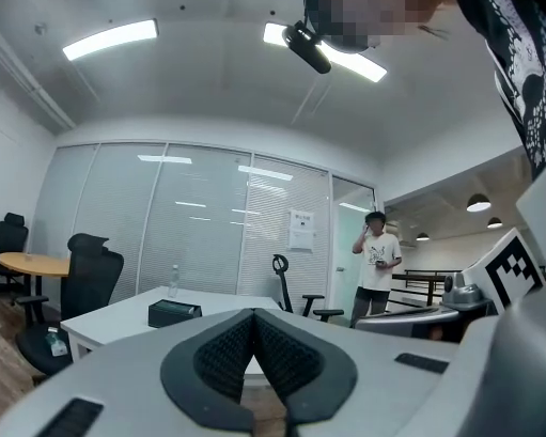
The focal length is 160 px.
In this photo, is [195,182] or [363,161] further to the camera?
[363,161]

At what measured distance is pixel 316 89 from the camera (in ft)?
6.649

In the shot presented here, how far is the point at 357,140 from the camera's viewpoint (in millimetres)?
2545

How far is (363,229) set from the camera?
6.437 feet

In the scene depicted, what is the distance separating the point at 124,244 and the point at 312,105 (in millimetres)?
3198

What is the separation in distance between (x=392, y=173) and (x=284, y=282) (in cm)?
250.3

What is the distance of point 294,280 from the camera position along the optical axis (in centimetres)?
172.7

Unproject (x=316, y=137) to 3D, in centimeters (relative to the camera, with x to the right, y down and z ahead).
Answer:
(67.0, -121.7, 230.8)

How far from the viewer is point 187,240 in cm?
151.0

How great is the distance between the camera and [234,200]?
1.748 metres

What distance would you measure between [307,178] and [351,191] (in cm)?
73.8

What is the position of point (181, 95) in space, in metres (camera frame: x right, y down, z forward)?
(-1.306, -1.897, 1.893)

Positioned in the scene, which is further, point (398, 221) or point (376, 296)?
point (398, 221)

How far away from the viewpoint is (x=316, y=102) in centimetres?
221.7

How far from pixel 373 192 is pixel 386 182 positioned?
324mm

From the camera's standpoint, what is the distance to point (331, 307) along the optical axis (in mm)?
1802

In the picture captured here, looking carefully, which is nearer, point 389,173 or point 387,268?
point 387,268
